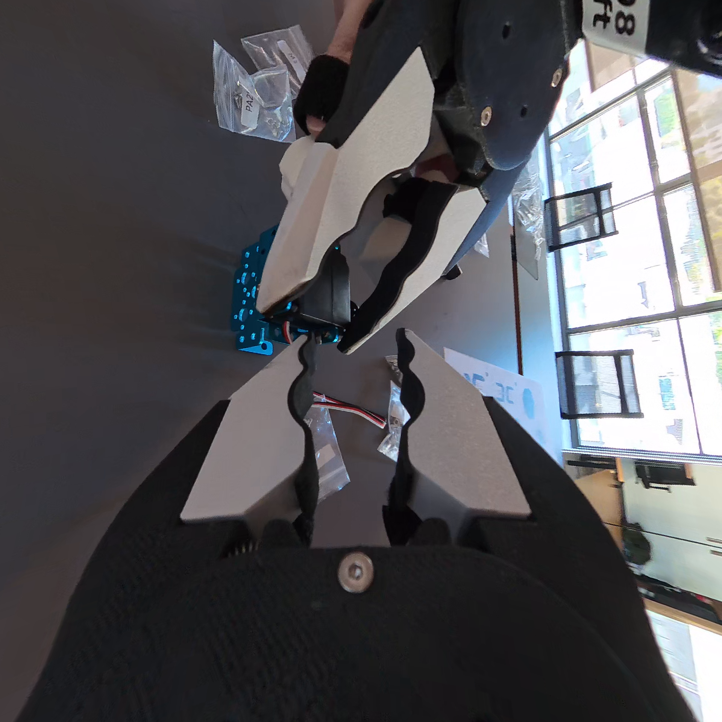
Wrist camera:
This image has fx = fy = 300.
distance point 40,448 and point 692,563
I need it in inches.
Roughly 225.6 inches
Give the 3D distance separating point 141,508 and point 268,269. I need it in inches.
Roughly 3.3 inches
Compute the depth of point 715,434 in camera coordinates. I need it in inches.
Roughly 92.2 inches
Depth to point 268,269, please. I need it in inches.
Roughly 4.6 inches
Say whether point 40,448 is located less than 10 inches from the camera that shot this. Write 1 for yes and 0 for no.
1
